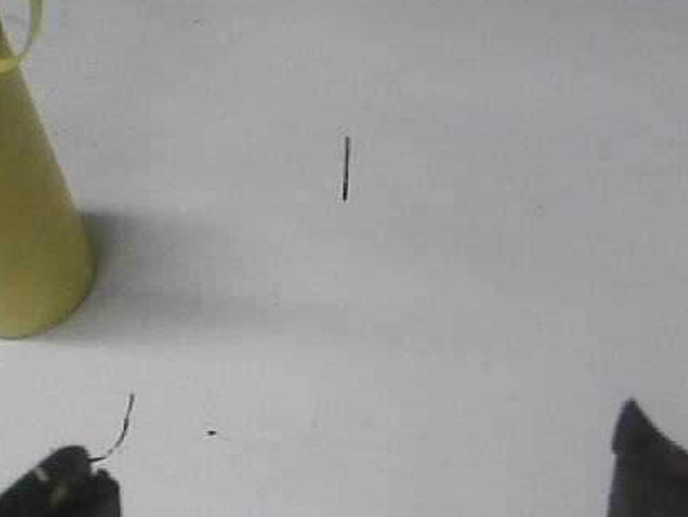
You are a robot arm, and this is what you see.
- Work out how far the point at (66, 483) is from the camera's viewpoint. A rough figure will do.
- Around 4 inches.
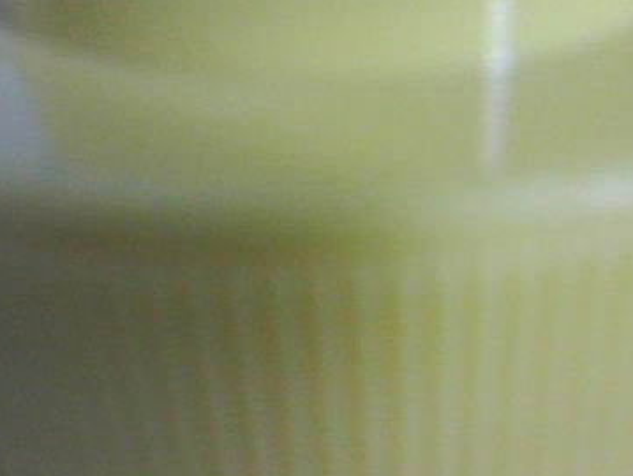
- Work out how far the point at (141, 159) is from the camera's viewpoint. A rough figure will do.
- Around 7 inches.
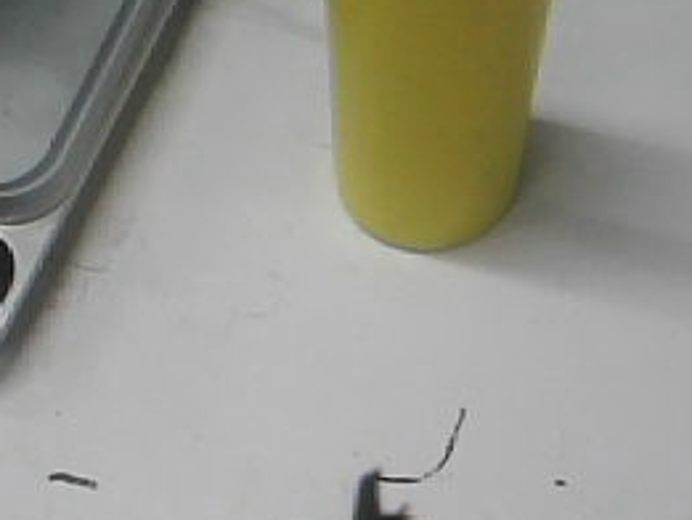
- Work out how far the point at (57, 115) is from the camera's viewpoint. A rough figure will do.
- Around 16 inches.
